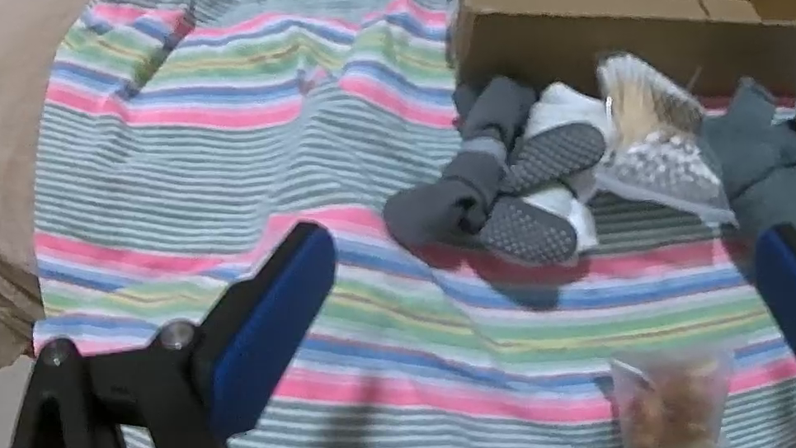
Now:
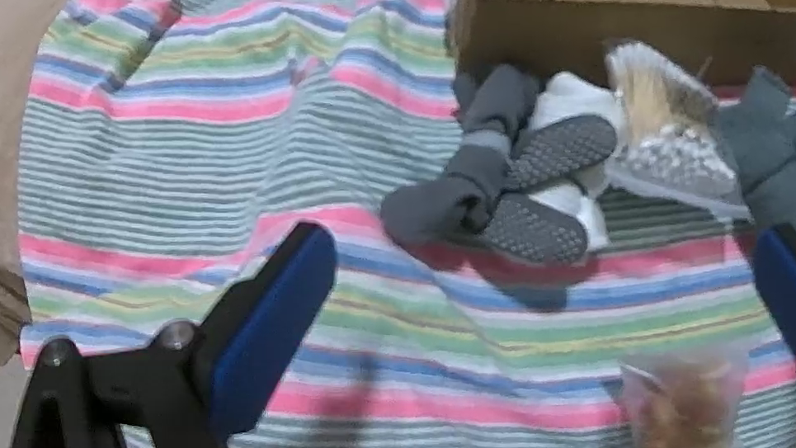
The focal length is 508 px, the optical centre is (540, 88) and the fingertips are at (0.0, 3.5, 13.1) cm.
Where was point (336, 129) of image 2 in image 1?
[343, 135]
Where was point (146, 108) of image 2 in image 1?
[160, 115]
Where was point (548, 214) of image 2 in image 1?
[541, 215]
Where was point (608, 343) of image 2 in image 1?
[599, 342]
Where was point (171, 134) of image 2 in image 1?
[185, 139]
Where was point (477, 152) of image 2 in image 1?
[474, 157]
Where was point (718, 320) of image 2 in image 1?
[706, 321]
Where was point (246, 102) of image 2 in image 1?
[256, 110]
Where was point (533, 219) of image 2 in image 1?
[526, 221]
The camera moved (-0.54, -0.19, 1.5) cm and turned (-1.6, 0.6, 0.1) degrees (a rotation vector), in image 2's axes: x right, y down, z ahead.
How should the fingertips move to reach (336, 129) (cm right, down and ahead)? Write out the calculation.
In image 1: (343, 135)
Lens distortion: small
Without the rotation = (343, 135) rotated by (1.6, -0.6, -0.1) degrees = (337, 121)
Parallax in y = 121 - 129 = -8 px, too small to triangulate
Depth ≈ 22.4 cm
Right of the camera ≈ -9.6 cm
Down from the camera ≈ 1.9 cm
Offset = (right, down, depth) - fingertips = (-9.6, 1.9, 22.4) - (0.0, 3.5, 13.1) = (-9.6, -1.6, 9.3) cm
Between the fingers? no
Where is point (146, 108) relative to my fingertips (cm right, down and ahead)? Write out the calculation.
In image 1: (160, 115)
Lens distortion: too large to triangulate
Depth ≈ 23.4 cm
Right of the camera ≈ -23.4 cm
Down from the camera ≈ 1.2 cm
Offset = (right, down, depth) - fingertips = (-23.4, 1.2, 23.4) - (0.0, 3.5, 13.1) = (-23.4, -2.3, 10.3) cm
Between the fingers? no
